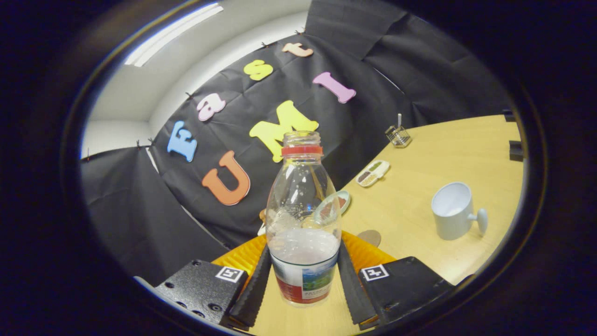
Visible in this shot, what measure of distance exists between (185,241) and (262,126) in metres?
0.952

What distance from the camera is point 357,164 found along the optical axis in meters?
0.834

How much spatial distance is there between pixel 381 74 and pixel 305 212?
49.89 inches

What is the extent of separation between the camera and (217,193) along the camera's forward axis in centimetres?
85.9

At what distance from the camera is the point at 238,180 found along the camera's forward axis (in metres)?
0.854

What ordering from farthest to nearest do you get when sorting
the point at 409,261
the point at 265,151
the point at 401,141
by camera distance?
the point at 265,151 → the point at 401,141 → the point at 409,261

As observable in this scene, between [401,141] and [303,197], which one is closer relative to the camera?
[303,197]

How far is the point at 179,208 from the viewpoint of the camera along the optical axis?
760 mm

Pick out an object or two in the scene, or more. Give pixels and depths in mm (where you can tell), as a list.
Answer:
- small green-rimmed dish [343, 201]
- small brown round coaster [370, 237]: 339 mm
- white cup [453, 209]
- wooden table [419, 195]: 322 mm
- wire holder [398, 136]
- clear plastic bottle [303, 220]

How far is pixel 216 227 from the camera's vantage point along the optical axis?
2.844ft

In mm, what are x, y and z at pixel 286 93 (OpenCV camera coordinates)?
(-107, -588, 842)

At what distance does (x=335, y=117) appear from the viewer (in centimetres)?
82.8

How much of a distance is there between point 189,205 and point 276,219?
1.089m

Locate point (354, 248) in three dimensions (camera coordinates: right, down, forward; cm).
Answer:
(4.0, 6.6, 10.0)

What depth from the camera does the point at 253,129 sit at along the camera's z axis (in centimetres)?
84.8

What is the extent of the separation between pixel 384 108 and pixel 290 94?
621mm

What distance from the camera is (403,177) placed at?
46.4cm

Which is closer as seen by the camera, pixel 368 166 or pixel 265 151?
pixel 368 166
